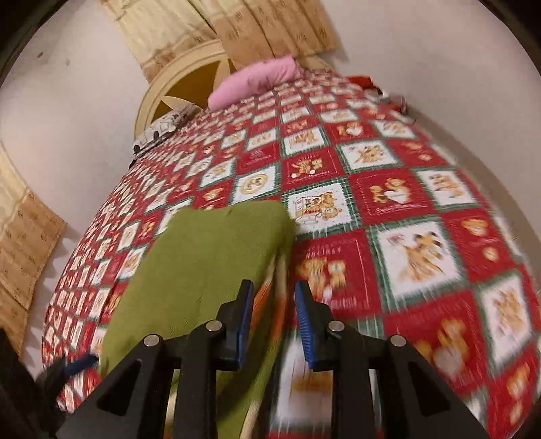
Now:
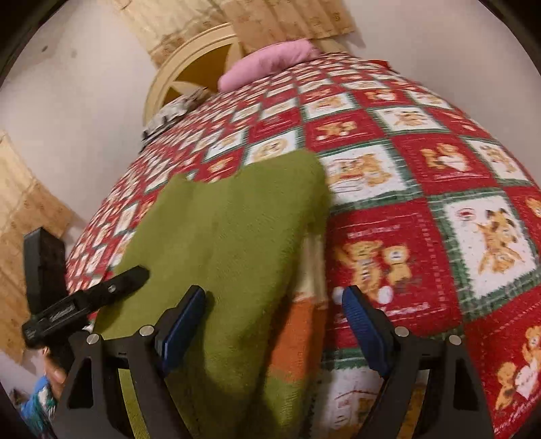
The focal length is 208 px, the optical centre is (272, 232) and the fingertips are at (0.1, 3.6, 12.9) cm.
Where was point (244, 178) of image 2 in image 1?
[235, 216]
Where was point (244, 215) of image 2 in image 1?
[235, 245]
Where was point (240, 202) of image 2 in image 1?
[234, 236]
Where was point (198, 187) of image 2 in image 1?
[200, 217]
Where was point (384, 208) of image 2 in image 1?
[332, 237]
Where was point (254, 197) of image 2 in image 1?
[243, 234]
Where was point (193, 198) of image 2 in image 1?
[197, 227]
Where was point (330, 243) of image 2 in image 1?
[293, 261]
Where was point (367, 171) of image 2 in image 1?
[324, 207]
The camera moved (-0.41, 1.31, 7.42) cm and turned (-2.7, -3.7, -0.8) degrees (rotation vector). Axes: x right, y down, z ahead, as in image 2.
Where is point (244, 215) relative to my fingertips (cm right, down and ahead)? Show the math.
Match in image 1: (235, 245)
Lens distortion: small
Corrected for the turn = (235, 245) rotated by (2.7, 3.7, 0.8) degrees = (249, 235)
Disparity in y = 235 - 215 = 20 px
Pixels from centre = 235 - 232 = 3 px
Depth = (focal length × move down - pixels from centre × move ahead) / disparity = (208 × 1.31 - 3 × 7.42) / 20 = (272.48 - 22.26) / 20 = 250.22 / 20 = 12.5 cm
Right of the camera = (x - centre x) × depth / focal length = (244 - 272) × 12.5 / 208 = -1.7 cm
Down from the camera = (y - centre y) × depth / focal length = (215 - 232) × 12.5 / 208 = -1.0 cm
From the fingertips = (right, down, depth) - fingertips = (-1.7, -1.0, 12.5) - (0.1, 3.6, 12.9) = (-1.8, -4.6, -0.4) cm
Between the fingers? no
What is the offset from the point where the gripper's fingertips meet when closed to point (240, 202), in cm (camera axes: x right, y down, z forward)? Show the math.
Match in image 1: (234, 236)
Lens distortion: small
Corrected for the turn = (234, 236) rotated by (2.7, 3.7, 0.8) degrees = (248, 226)
Disparity in y = 226 - 202 = 24 px
Pixels from centre = 226 - 232 = -6 px
Depth = (focal length × move down - pixels from centre × move ahead) / disparity = (208 × 1.31 - (-6) × 7.42) / 24 = (272.48 - (-44.52)) / 24 = 317 / 24 = 13.2 cm
Right of the camera = (x - centre x) × depth / focal length = (240 - 272) × 13.2 / 208 = -2.0 cm
Down from the camera = (y - centre y) × depth / focal length = (202 - 232) × 13.2 / 208 = -1.9 cm
From the fingertips = (right, down, depth) - fingertips = (-2.0, -1.9, 13.2) - (0.1, 3.6, 12.9) = (-2.1, -5.5, 0.3) cm
Between the fingers? no
